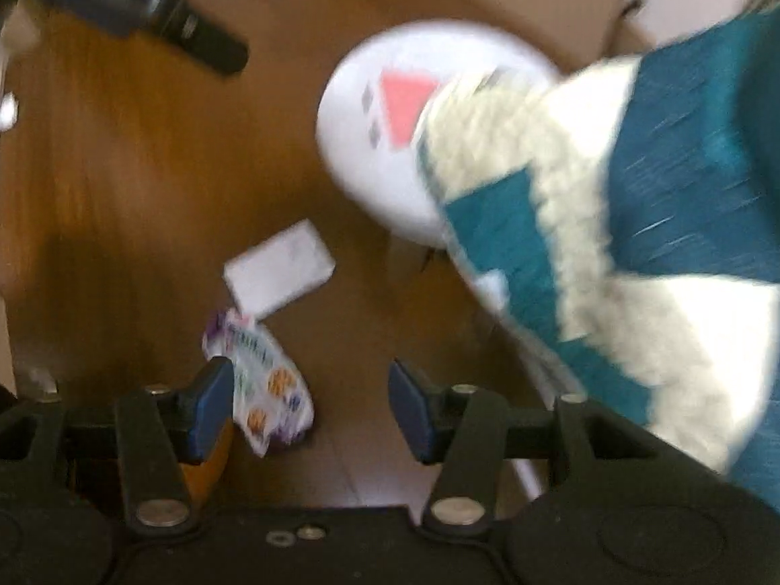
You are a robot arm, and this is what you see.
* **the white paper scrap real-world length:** 13.4 cm
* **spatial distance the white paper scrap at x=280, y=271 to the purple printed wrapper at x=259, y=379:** 14.0 cm
